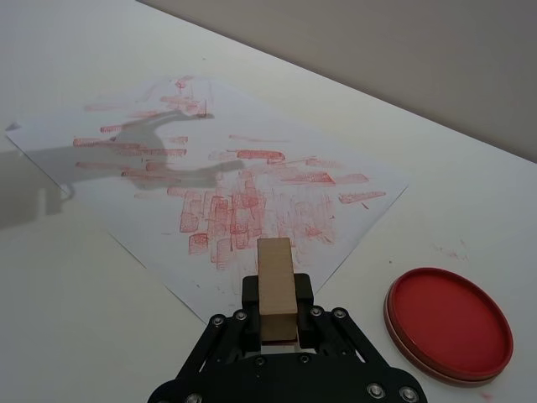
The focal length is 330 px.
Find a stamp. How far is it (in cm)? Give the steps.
Location: (276, 269)
Edges: (275, 237), (279, 343)
Size in the image = √((279 - 275)² + (343 - 237)²) = 106 px
Real size ≈ 5.1 cm
Depth = focal length × real size / size in the image = 330 × 5.1 / 106 = 15.9 cm
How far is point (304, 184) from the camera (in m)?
0.268
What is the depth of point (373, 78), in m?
0.411
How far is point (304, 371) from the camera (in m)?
0.104
